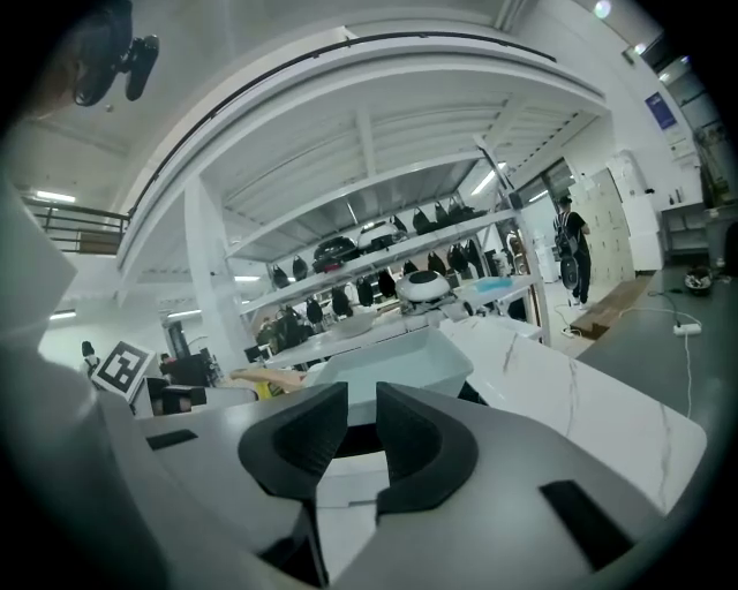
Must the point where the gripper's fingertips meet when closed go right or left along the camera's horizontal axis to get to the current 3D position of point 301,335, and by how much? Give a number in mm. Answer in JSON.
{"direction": "left", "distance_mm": 570}

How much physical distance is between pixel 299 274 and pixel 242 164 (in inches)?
53.49

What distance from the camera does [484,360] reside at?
1.134 feet

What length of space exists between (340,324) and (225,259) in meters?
0.98

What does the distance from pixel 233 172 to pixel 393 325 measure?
2.19 meters

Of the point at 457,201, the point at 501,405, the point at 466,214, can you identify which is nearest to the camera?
the point at 501,405

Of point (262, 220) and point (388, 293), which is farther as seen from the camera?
point (262, 220)

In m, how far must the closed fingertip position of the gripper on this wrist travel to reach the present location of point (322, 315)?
1.56

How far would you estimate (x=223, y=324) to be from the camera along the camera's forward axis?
96.3cm

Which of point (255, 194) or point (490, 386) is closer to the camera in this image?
point (490, 386)

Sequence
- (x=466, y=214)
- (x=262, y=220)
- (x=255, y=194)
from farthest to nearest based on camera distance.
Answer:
(x=262, y=220) > (x=255, y=194) > (x=466, y=214)

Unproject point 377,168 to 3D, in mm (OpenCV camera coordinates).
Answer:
(153, -1841, 2211)

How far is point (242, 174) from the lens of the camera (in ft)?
4.75

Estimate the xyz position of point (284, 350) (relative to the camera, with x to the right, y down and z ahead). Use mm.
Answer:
(-702, 472, 1364)

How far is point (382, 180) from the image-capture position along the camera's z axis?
0.90 m

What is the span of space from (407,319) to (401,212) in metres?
1.02

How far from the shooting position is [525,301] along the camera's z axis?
57.97 inches

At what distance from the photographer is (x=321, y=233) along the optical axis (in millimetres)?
1448

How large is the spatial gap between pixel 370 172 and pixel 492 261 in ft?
5.93

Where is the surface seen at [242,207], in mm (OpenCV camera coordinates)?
(-1672, -1176, 1913)

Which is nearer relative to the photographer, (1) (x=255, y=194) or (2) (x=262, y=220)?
(1) (x=255, y=194)

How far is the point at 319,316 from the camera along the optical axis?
159.3 cm

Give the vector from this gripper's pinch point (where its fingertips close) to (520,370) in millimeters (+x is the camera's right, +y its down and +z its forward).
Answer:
(309, 95, 155)

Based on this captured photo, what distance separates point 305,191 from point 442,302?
2345 mm

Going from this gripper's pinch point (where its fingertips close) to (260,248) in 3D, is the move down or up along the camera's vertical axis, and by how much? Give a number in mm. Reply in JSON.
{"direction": "up", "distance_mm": 417}

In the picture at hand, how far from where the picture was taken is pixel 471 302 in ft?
2.82

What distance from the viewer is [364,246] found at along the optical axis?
101.2 cm
